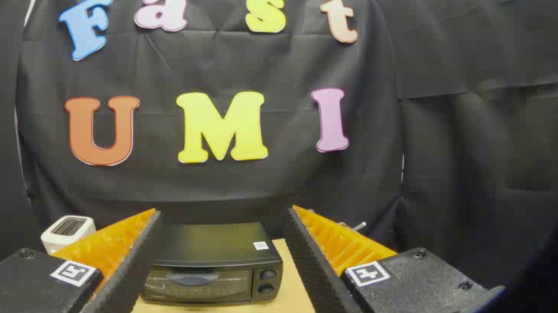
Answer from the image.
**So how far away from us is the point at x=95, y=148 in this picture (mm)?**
744

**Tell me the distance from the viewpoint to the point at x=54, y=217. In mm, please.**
684

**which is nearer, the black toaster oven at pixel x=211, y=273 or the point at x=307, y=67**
black toaster oven at pixel x=211, y=273

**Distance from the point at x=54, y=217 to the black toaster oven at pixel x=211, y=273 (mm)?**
829

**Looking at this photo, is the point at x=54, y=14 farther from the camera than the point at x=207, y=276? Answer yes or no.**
yes

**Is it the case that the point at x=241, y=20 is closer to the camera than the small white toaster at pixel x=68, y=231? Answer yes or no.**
no

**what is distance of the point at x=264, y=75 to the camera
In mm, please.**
962

